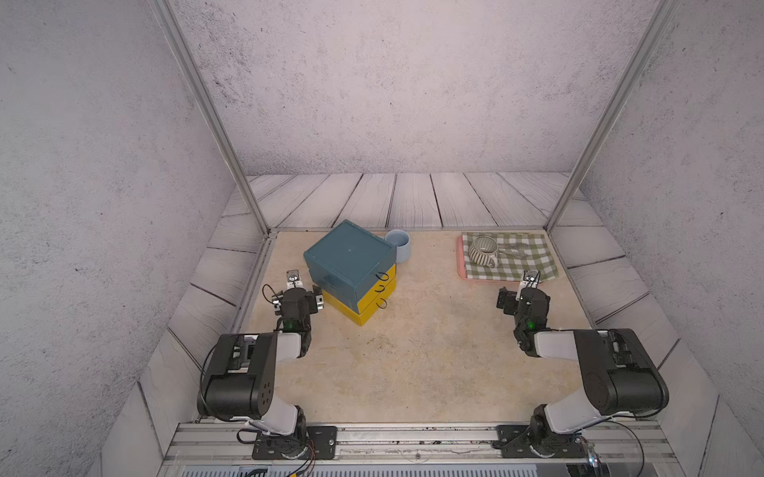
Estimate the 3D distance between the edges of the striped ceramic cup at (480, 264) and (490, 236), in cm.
12.1
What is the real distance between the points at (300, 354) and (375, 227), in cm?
69.2
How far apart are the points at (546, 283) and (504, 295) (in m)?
0.264
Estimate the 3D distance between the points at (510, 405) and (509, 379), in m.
0.068
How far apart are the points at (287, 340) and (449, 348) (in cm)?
48.2
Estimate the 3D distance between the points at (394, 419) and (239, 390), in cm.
47.3
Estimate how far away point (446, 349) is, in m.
0.906
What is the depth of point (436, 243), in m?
1.190
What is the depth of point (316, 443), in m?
0.740
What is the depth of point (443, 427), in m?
0.779
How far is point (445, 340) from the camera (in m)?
0.925
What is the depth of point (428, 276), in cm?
109.2
